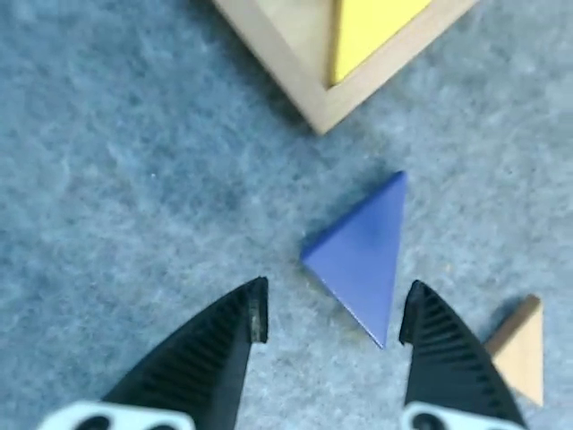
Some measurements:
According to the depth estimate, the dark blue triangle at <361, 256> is 6 inches from the camera.
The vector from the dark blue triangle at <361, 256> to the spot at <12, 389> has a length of 5 inches.
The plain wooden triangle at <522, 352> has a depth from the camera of 6 inches.
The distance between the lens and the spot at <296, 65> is 5 inches.
